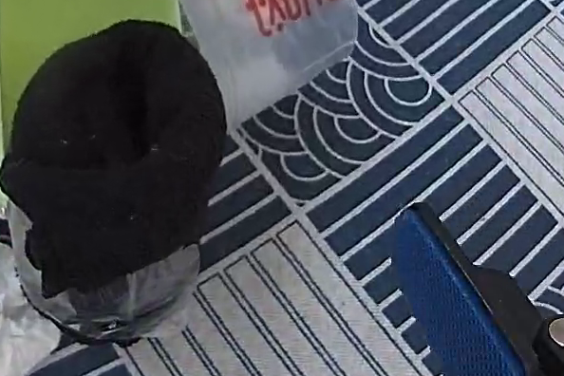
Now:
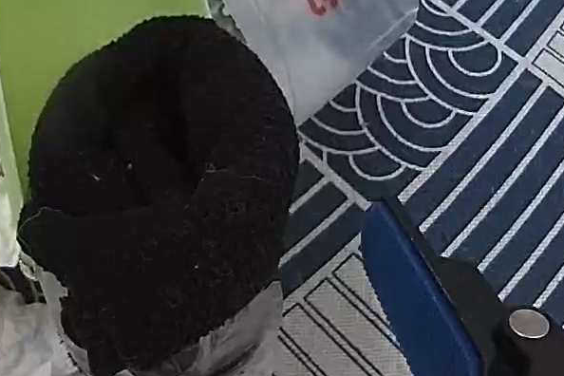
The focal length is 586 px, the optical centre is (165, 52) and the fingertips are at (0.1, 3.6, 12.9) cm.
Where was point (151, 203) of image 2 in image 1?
[106, 167]
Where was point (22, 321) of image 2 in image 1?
out of view
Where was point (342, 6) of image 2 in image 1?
[286, 31]
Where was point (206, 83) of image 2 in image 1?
[164, 78]
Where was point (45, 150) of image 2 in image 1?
[26, 114]
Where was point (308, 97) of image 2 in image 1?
[244, 102]
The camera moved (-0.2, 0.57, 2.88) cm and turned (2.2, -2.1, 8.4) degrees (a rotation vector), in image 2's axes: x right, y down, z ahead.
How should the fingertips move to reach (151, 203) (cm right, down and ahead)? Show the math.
Same point in image 1: (106, 167)
Lens distortion: small
With the camera's turn undone = (106, 167) rotated by (-2.2, 2.1, -8.4) degrees = (146, 196)
Disparity in y = 196 - 203 = -7 px, too small to triangulate
Depth by eye ≈ 9.9 cm
Right of the camera = (x - centre x) * depth / focal length = (151 - 165) * 9.9 / 586 = -0.2 cm
Down from the camera = (y - centre y) * depth / focal length = (203 - 52) * 9.9 / 586 = 2.6 cm
Offset = (right, down, depth) - fingertips = (-0.2, 2.6, 9.9) - (0.1, 3.6, 12.9) = (-0.3, -1.0, -3.0) cm
Between the fingers? maybe
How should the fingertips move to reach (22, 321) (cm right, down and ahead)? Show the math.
Same point in image 1: out of view, so can't triangulate
Depth by eye ≈ 15.2 cm
Right of the camera ≈ -4.1 cm
Down from the camera ≈ 7.7 cm
Offset = (right, down, depth) - fingertips = (-4.1, 7.7, 15.2) - (0.1, 3.6, 12.9) = (-4.2, 4.1, 2.3) cm
Between the fingers? no
